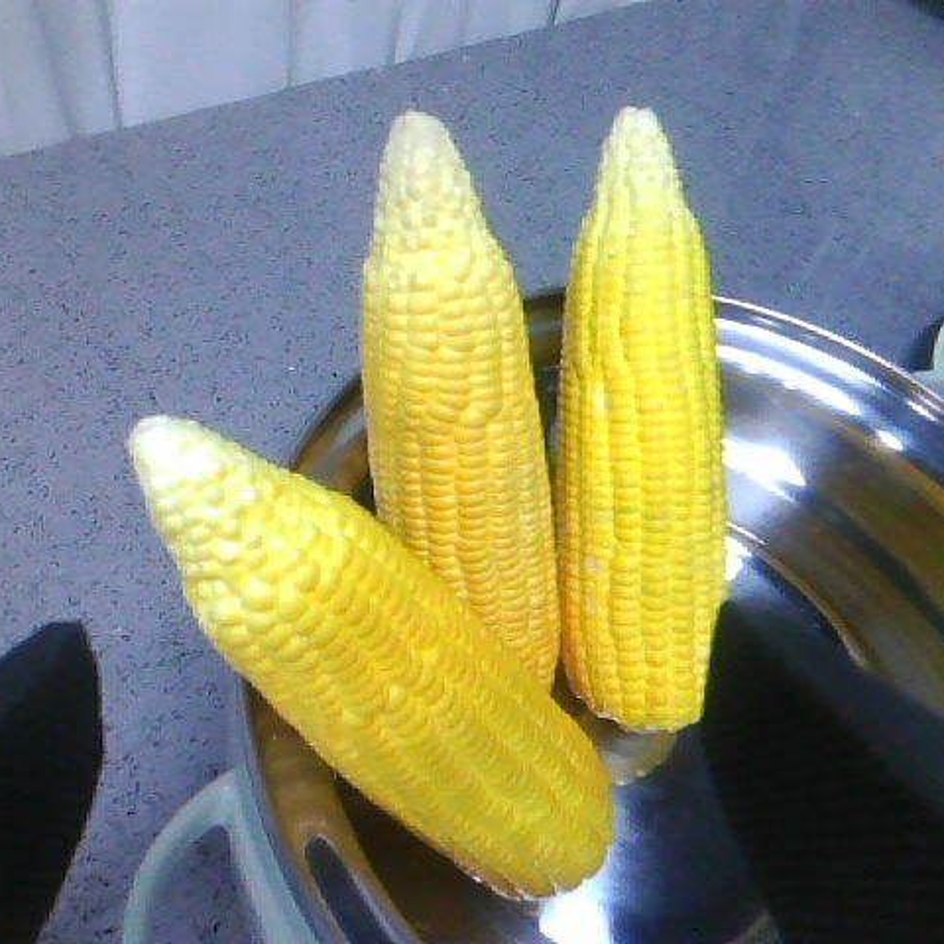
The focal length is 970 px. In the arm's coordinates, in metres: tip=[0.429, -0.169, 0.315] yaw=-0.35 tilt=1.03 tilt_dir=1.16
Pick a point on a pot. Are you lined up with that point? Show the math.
Pot: at (891, 530)
Spot straight below the gripper: (340, 876)
Gap right in the image ≈ 0.173 m
Gap up in the image ≈ 0.111 m
Image right, in the arm's axes = (cos(yaw), sin(yaw)) = (cos(-0.35), sin(-0.35)) = (0.939, -0.343)
Image up, in the arm's axes = (-sin(yaw), cos(yaw)) = (0.343, 0.939)
Move = gap right × image right + gap up × image up = 0.173 × (0.939, -0.343) + 0.111 × (0.343, 0.939) = (0.201, 0.045) m
Goal = tip + move = (0.429, -0.169) + (0.201, 0.045) = (0.630, -0.124) m
Distance to move = √(0.201² + 0.045²) = 0.206 m
Lined up (within 0.02 m)? 0.206 ≥ 0.02, so no
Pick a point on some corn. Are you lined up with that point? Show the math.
Corn: at (368, 653)
Spot straight below the gripper: (340, 876)
Gap right in the image ≈ 0.002 m
Gap up in the image ≈ 0.033 m
Image right, in the arm's axes = (cos(yaw), sin(yaw)) = (cos(-0.35), sin(-0.35)) = (0.939, -0.343)
Image up, in the arm's axes = (-sin(yaw), cos(yaw)) = (0.343, 0.939)
Move = gap right × image right + gap up × image up = 0.002 × (0.939, -0.343) + 0.033 × (0.343, 0.939) = (0.013, 0.030) m
Goal = tip + move = (0.429, -0.169) + (0.013, 0.030) = (0.442, -0.139) m
Distance to move = √(0.013² + 0.030²) = 0.033 m
Lined up (within 0.02 m)? 0.033 ≥ 0.02, so no
